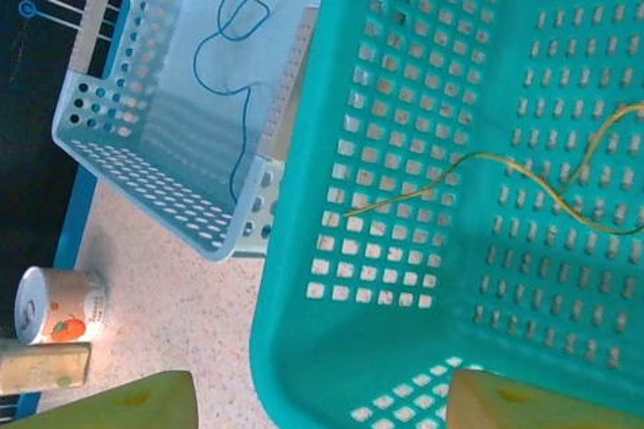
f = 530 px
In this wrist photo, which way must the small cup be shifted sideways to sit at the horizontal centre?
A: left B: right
B

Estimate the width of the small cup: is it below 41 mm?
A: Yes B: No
B

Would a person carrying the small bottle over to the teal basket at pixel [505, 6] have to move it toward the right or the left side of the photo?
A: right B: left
A

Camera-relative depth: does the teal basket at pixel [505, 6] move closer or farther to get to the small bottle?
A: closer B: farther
B

